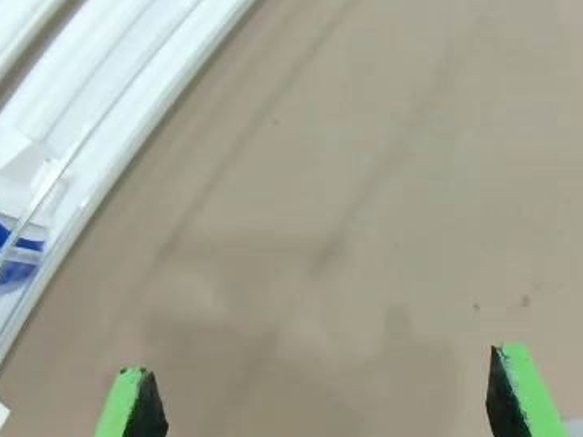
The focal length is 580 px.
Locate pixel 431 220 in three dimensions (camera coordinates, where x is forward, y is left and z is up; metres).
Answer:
(0.264, -0.064, -0.001)

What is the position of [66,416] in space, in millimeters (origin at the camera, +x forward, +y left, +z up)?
(242, 103, -89)

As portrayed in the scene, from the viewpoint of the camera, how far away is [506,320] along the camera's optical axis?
262 millimetres

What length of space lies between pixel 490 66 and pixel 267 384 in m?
0.188

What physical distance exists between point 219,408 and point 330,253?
0.085 metres

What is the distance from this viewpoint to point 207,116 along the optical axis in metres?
0.261

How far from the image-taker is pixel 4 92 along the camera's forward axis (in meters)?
0.249

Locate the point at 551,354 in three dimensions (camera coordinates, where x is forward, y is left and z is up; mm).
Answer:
(262, -127, -67)

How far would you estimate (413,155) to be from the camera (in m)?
0.267

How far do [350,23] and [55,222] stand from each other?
16.6 centimetres

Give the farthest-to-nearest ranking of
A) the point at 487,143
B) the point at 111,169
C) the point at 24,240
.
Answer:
1. the point at 487,143
2. the point at 111,169
3. the point at 24,240

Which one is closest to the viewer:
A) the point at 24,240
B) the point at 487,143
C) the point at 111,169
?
the point at 24,240

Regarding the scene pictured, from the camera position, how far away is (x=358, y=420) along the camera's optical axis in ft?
0.825

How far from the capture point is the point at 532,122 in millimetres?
274

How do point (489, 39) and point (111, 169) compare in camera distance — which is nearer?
point (111, 169)

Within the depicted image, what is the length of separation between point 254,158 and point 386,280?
0.264ft

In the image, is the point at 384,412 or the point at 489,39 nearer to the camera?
the point at 384,412

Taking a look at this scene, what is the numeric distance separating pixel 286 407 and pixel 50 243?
0.413 feet

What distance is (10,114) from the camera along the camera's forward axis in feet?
0.811

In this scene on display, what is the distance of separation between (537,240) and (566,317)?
4.2 cm

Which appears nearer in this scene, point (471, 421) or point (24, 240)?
point (24, 240)

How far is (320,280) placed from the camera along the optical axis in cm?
25.7

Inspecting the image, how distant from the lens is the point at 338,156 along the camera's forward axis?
0.264 m
